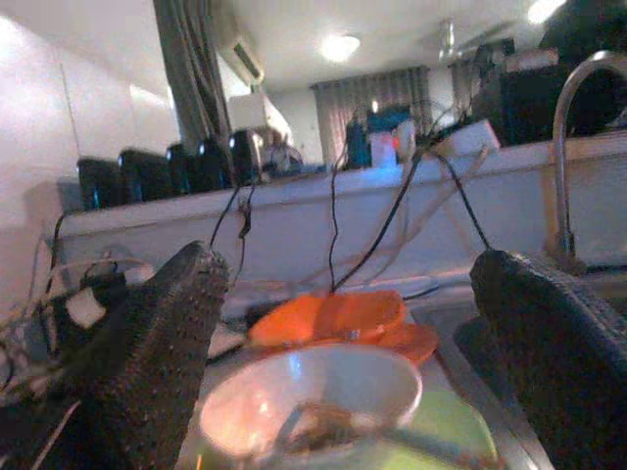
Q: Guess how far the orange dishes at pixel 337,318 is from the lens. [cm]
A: 54 centimetres
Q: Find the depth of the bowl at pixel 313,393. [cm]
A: 34 centimetres
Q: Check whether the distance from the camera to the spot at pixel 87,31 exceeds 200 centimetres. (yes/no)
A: no
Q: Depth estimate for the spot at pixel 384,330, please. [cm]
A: 42 centimetres
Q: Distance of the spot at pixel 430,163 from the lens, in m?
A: 0.63 metres
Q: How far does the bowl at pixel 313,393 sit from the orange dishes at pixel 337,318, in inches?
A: 8 inches
